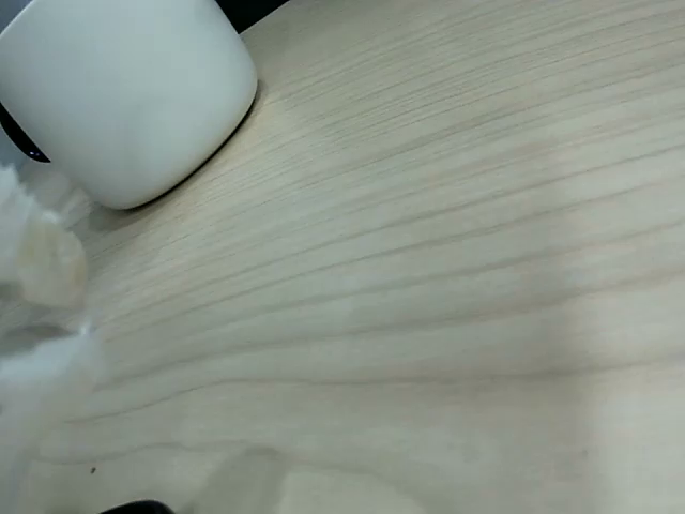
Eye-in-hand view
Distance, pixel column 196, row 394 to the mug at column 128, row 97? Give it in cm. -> They're about 8.7 cm apart.
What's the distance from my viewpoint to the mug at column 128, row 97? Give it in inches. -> 6.0 in or so.
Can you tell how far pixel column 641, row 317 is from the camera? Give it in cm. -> The depth is 7.4 cm.
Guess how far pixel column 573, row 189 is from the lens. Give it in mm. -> 95 mm.
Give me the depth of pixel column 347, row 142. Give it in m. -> Pixel column 347, row 142 sits about 0.143 m away.
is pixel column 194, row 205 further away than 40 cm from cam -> No
